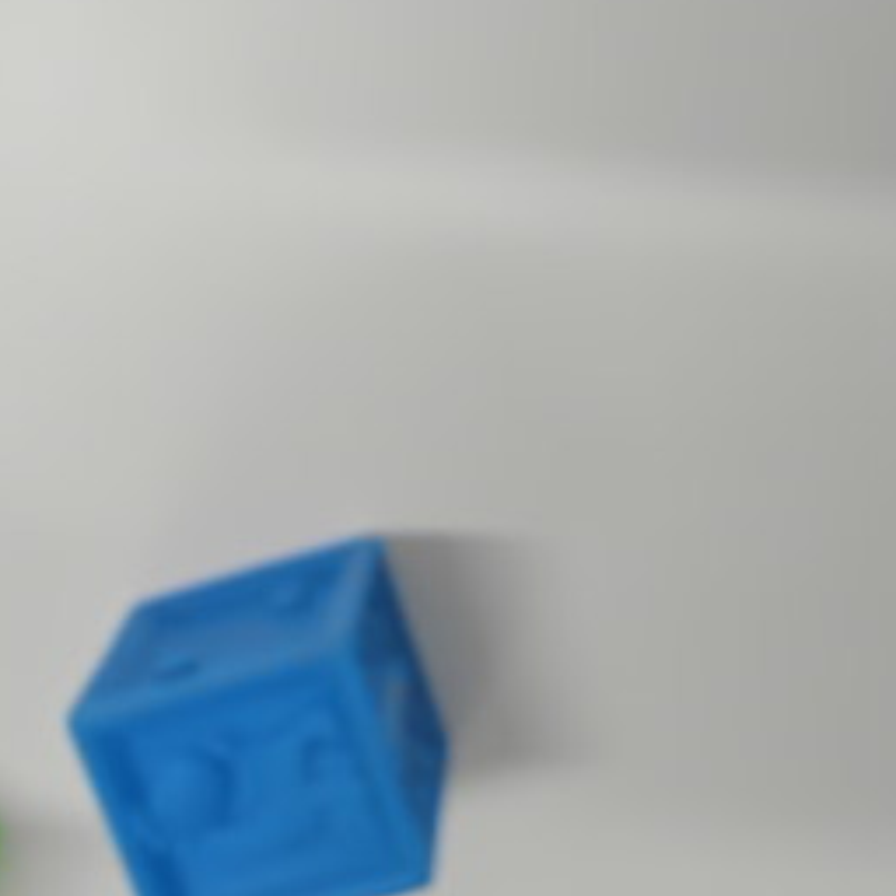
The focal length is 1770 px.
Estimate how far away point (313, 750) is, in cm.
32.4
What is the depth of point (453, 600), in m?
0.371
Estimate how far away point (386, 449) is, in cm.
36.2
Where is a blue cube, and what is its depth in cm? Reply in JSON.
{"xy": [257, 726], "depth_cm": 32.2}
